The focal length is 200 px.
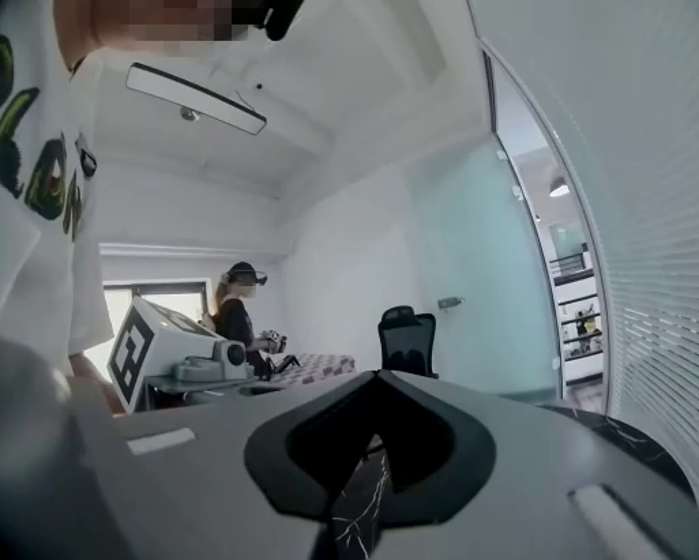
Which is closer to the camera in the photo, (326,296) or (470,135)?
(470,135)

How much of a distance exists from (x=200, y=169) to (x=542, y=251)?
3.956 m

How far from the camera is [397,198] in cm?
192.3

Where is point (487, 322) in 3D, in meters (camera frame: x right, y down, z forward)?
(1.127, 0.367, 1.443)

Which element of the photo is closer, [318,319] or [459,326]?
[459,326]

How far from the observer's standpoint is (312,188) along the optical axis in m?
2.678

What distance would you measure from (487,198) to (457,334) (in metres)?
1.225

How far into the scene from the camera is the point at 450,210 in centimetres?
161.1

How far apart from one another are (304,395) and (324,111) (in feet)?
9.826

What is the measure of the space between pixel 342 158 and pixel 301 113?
30.79 inches

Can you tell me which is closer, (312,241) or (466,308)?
(466,308)

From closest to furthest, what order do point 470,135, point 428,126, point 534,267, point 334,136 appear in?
point 534,267 → point 470,135 → point 428,126 → point 334,136

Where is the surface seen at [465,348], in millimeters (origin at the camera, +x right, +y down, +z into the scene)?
(986, 608, 1550)

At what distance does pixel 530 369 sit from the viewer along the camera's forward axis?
1.214m

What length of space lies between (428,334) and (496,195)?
51.55 inches

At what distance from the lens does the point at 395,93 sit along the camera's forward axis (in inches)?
75.39

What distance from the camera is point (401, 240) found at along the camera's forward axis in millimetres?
1903

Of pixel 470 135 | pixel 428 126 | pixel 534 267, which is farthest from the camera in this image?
pixel 428 126

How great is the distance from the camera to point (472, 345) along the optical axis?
151.6cm

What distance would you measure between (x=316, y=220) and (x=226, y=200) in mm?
1318

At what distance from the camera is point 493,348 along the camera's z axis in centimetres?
140.5

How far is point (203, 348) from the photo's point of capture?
145 mm

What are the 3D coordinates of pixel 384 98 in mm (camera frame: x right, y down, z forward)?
(370, -2283, 2006)
